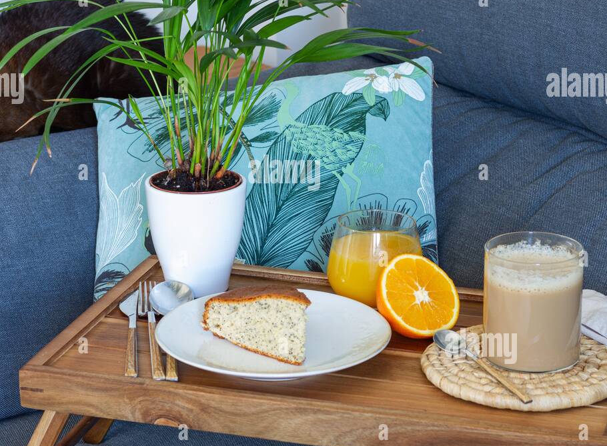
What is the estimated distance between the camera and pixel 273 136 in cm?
130

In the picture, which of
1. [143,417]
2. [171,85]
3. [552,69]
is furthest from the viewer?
[552,69]

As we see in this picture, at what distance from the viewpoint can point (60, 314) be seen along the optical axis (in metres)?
1.24

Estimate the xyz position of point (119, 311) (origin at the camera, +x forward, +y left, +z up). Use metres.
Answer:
(1.04, 0.23, -0.11)

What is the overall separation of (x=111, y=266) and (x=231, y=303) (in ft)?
1.35

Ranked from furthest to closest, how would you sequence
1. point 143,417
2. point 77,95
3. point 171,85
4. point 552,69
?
1. point 77,95
2. point 552,69
3. point 171,85
4. point 143,417

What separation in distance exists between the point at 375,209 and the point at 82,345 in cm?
42

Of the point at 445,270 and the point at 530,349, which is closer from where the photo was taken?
the point at 530,349

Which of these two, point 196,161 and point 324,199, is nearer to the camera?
point 196,161

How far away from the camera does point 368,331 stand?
94 cm

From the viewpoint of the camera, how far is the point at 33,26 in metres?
1.53

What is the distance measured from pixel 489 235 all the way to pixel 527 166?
13cm

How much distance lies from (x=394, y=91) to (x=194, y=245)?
474mm

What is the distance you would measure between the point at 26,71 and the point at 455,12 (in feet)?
2.63

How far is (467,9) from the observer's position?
1.38 meters

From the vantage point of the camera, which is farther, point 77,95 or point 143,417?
point 77,95

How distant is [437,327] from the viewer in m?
0.97

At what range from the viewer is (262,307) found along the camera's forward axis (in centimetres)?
91

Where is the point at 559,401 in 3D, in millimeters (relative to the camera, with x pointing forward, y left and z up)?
(817, -249, -174)

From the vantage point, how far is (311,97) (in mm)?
1316

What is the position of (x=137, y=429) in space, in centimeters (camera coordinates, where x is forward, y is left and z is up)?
(113, 23, -28)

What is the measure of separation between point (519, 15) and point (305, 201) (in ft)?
1.46

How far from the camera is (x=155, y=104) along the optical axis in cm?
133
